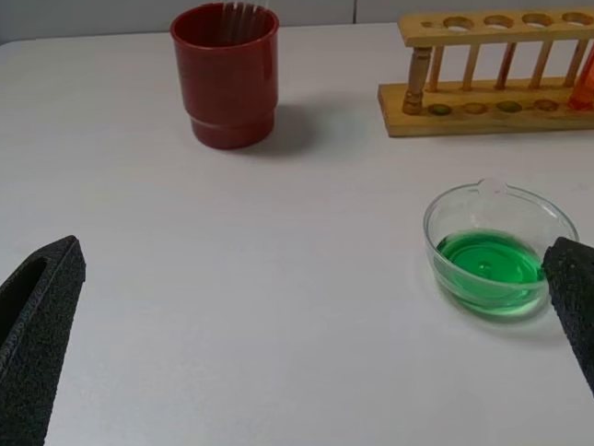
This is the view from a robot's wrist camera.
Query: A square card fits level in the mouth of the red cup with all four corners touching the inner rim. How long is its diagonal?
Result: approximately 7 cm
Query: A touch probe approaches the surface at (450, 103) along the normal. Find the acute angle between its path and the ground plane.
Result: approximately 89°
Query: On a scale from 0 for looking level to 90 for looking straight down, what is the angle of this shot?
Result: approximately 42°
